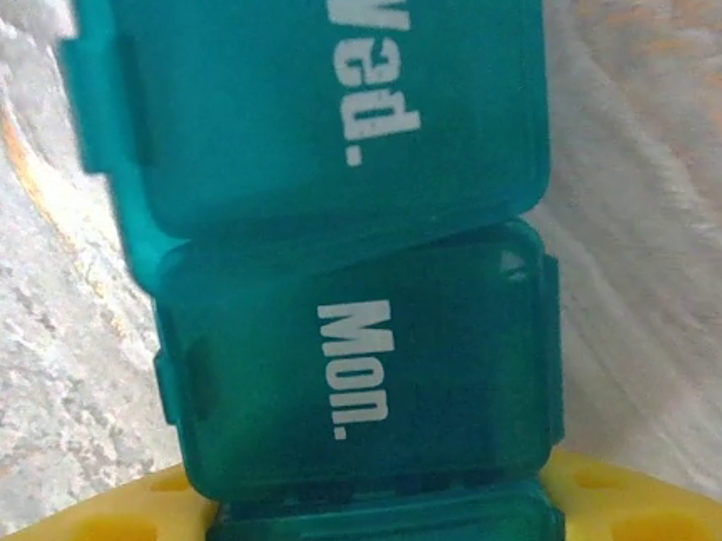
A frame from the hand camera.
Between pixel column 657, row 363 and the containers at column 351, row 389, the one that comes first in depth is the containers at column 351, row 389.
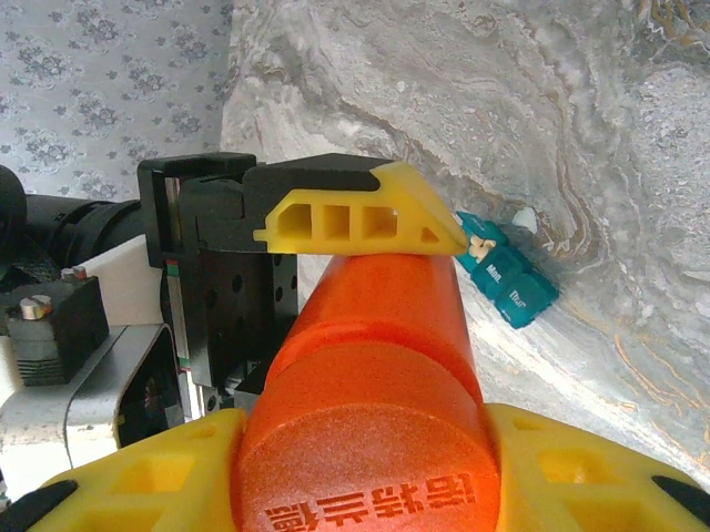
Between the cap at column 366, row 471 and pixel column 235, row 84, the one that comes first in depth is the cap at column 366, row 471.
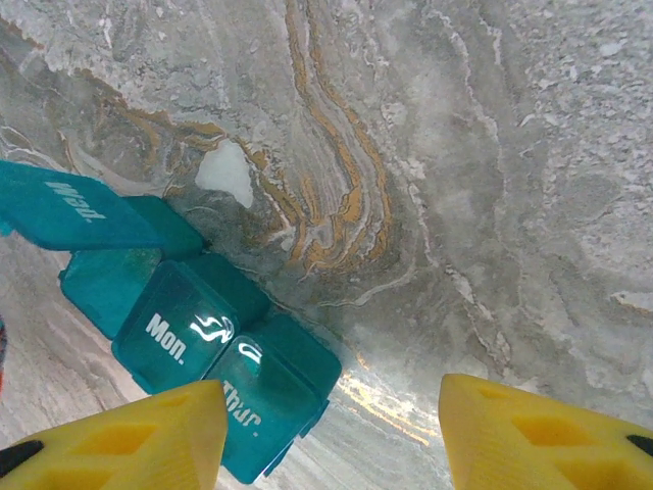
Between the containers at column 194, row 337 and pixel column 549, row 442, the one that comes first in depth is pixel column 549, row 442.
